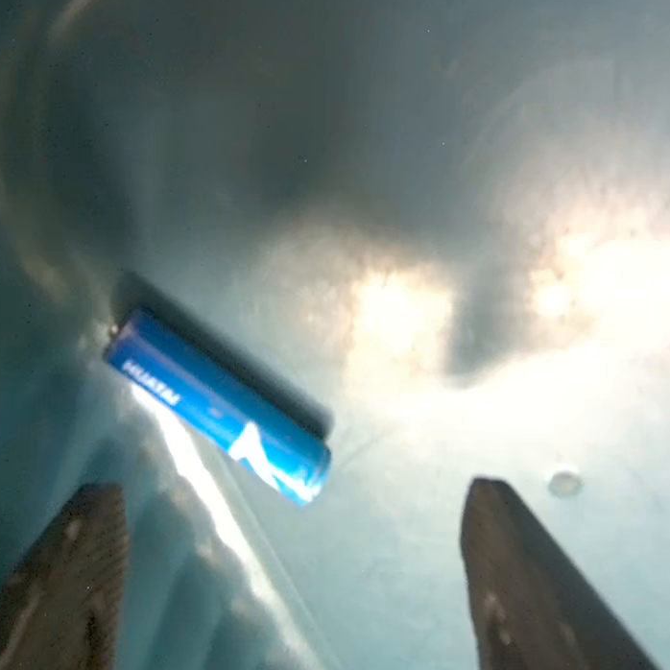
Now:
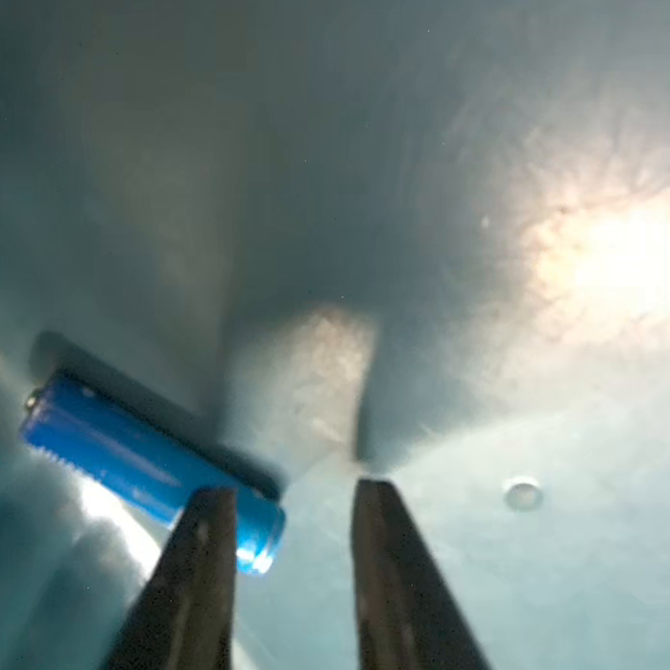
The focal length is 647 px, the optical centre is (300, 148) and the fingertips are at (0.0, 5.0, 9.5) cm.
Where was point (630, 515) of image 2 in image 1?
[655, 509]
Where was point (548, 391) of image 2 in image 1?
[596, 389]
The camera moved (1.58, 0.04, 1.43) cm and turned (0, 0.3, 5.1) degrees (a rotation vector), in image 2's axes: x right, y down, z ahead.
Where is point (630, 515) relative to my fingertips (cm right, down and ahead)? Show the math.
Same point in image 1: (655, 509)
Lens distortion: small
With the camera's turn undone = (655, 509) rotated by (0, -0.3, -5.1) degrees = (681, 475)
Parallax in x = 681 − 630 = 51 px
Pixels from centre = 681 − 300 = 381 px
Depth = (focal length × move right − pixels from centre × move ahead) / parallax = (647 × 1.58 − 381 × 1.43) / 51 = (1022.26 − 544.83) / 51 = 477.43 / 51 = 9.4 cm
Right of the camera ≈ 4.8 cm
Down from the camera ≈ 5.0 cm
From the fingertips = (right, down, depth) − fingertips = (4.8, 5.0, 9.4) − (0.0, 5.0, 9.5) = (4.8, 0.0, -0.1) cm
Between the fingers? maybe
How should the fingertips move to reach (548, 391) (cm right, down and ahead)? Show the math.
Same point in image 1: (596, 389)
Lens distortion: small
With the camera's turn undone = (596, 389) rotated by (0, -0.3, -5.1) degrees = (612, 361)
Parallax in x = 612 − 548 = 64 px
Pixels from centre = 612 − 300 = 312 px
Depth = (focal length × move right − pixels from centre × move ahead) / parallax = (647 × 1.58 − 312 × 1.43) / 64 = (1022.26 − 446.16) / 64 = 576.1 / 64 = 9.0 cm
Right of the camera ≈ 3.4 cm
Down from the camera ≈ 3.2 cm
From the fingertips = (right, down, depth) − fingertips = (3.4, 3.2, 9.0) − (0.0, 5.0, 9.5) = (3.4, -1.8, -0.5) cm
Between the fingers? no
